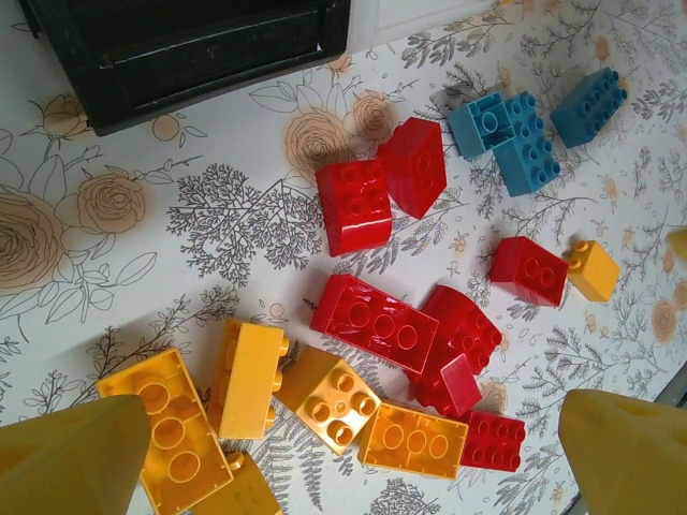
(1) Loading items starting from the right side of the image, is the orange-yellow brick near (404, 439) loaded before or after the blue brick near (597, 97)?
Solution: after
(2) If the blue brick near (597, 97) were mistakenly moved to exactly where the orange-yellow brick near (404, 439) is, would it shift to the right or left?
Solution: left
(3) If the photo is trimmed a little at a time from the bottom, which of the blue brick near (597, 97) or the orange-yellow brick near (404, 439) gets cut off first?
Solution: the orange-yellow brick
